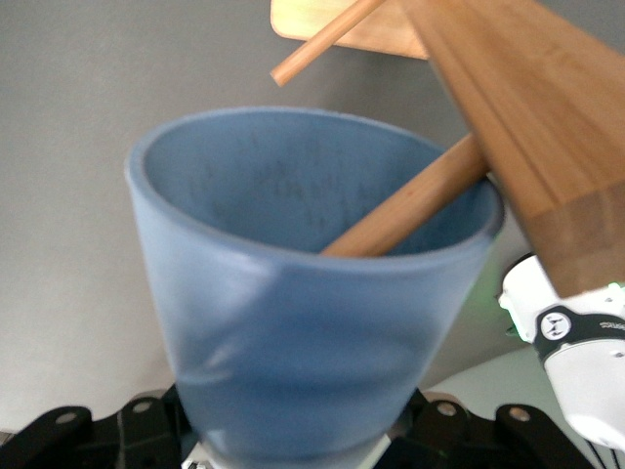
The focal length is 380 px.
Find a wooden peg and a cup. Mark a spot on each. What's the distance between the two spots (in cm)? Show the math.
Wooden peg: at (410, 210), depth ≈ 10.2 cm
Cup: at (293, 322), depth ≈ 8.0 cm
Difference in the image plane ≈ 3.9 cm
Depth difference = 10.2 - 8.0 = 2.2 cm
Total distance = √(difference in the image plane² + depth difference²) = √(3.9² + 2.2²) = 4.5 cm
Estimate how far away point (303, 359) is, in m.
0.086
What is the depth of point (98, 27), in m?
0.356
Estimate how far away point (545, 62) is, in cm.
11.2
